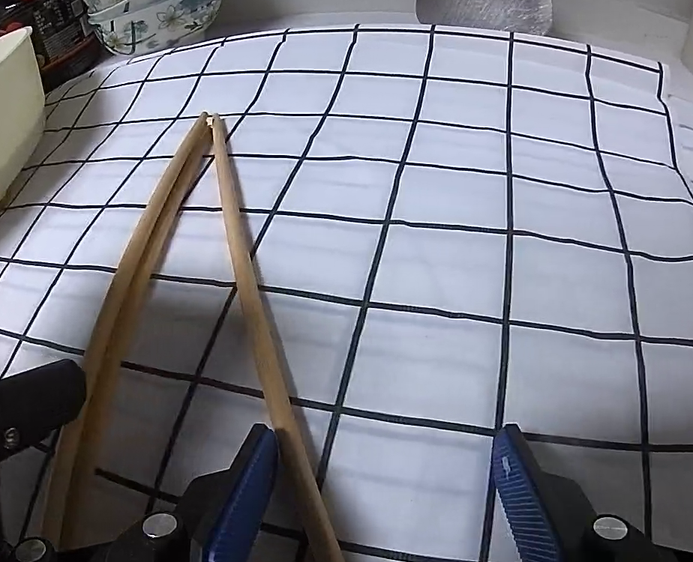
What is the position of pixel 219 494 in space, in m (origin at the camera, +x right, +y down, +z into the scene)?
(-0.027, 0.043, 0.085)

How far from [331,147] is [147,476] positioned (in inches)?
6.38

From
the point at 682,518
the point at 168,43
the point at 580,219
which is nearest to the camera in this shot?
the point at 682,518

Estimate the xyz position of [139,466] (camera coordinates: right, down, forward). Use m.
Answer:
(-0.065, 0.055, 0.124)

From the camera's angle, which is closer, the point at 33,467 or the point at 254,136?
the point at 33,467

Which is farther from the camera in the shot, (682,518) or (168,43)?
(168,43)

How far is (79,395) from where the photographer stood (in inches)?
4.56

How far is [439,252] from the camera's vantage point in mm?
166

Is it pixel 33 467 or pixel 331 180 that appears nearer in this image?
pixel 33 467

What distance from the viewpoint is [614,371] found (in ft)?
0.416

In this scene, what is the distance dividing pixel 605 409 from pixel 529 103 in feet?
0.568

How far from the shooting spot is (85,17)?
13.69 inches

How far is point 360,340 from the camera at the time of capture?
0.480ft

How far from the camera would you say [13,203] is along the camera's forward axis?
0.757 feet

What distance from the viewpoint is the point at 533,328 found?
0.141 m

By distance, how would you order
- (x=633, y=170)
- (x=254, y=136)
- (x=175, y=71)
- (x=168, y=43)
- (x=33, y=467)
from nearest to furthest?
(x=33, y=467)
(x=633, y=170)
(x=254, y=136)
(x=175, y=71)
(x=168, y=43)

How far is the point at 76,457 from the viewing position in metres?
0.122

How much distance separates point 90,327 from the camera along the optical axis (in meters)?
0.161

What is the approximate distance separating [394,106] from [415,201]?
0.079 metres

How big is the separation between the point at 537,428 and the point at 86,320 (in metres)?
0.167

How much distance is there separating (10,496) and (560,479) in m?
0.172

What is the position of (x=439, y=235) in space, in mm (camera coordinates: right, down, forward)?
(35, -17, 171)

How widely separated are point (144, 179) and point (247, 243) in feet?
0.280
